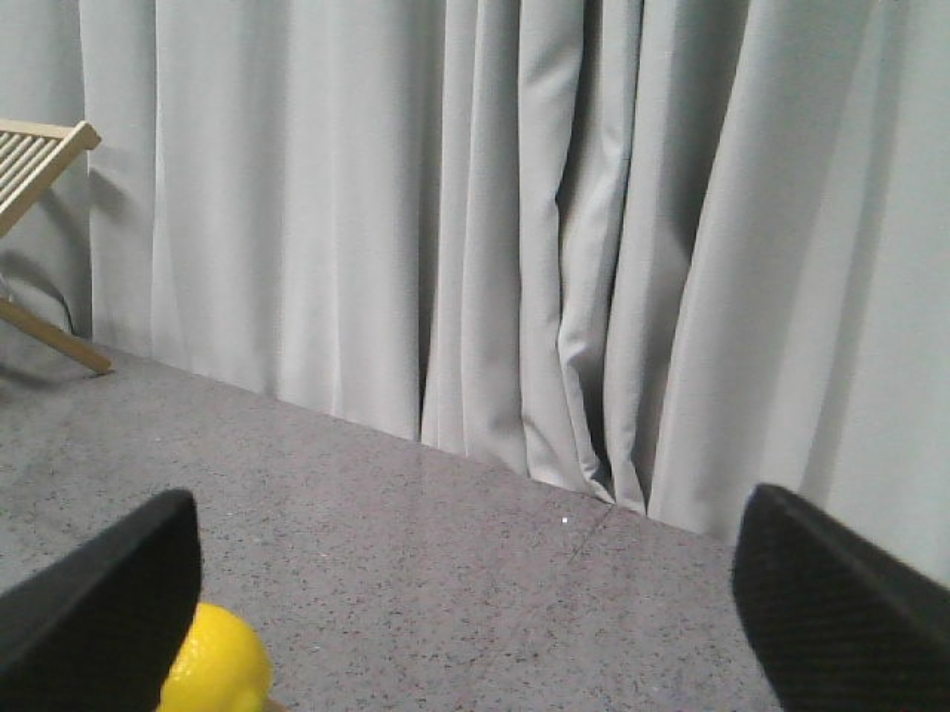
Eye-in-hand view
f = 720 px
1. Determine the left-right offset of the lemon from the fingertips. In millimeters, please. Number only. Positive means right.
-110
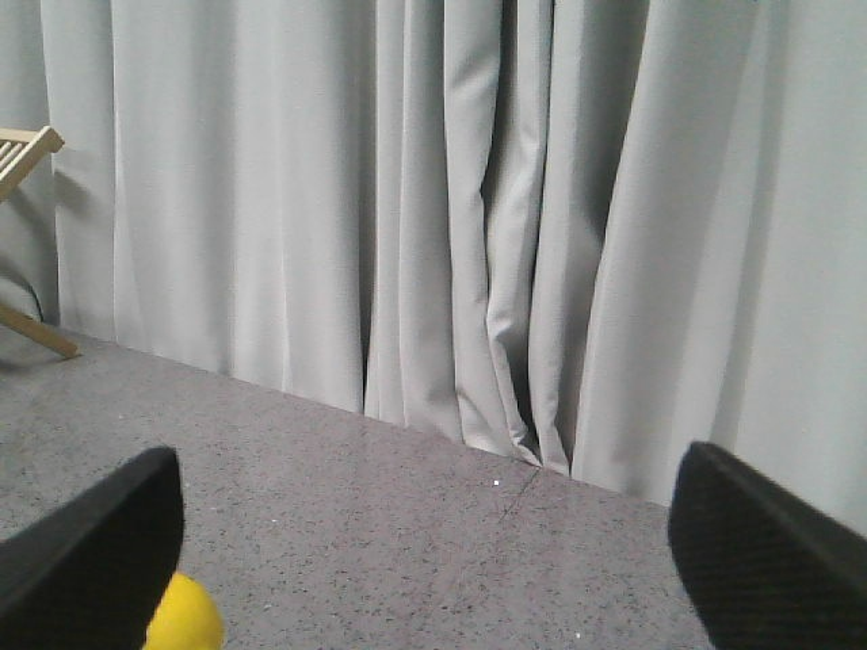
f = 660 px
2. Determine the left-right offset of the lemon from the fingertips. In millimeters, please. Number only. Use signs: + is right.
-118
